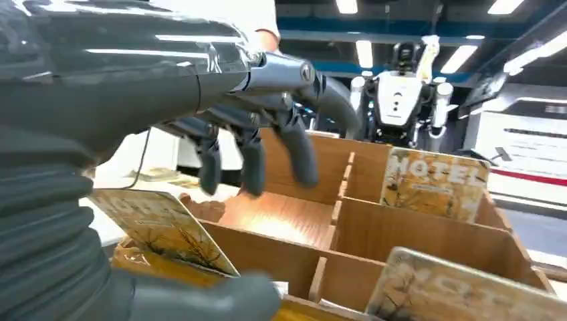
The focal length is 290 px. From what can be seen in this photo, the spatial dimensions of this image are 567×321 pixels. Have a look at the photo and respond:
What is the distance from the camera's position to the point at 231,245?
0.161 m

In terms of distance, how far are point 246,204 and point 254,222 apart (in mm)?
30

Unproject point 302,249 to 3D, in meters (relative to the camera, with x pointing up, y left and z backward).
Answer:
(-0.046, -0.008, -0.149)

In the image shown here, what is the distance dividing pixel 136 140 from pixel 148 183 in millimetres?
102

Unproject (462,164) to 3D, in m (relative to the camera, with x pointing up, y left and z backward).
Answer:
(-0.002, -0.100, -0.163)

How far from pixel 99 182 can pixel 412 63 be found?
2.030m

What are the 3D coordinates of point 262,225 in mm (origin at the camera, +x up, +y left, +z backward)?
(-51, 20, -229)

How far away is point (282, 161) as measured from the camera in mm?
276

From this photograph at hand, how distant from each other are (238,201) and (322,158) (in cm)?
8.7

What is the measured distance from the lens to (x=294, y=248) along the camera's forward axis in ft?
0.493

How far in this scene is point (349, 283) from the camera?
0.145 meters

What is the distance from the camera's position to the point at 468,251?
17.0 centimetres

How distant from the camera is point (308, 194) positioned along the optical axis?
0.896 feet

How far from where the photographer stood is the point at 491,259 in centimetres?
16.7

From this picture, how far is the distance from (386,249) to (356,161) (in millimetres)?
92

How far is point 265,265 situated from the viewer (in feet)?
0.516

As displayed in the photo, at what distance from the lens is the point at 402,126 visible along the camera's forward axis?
1919 millimetres
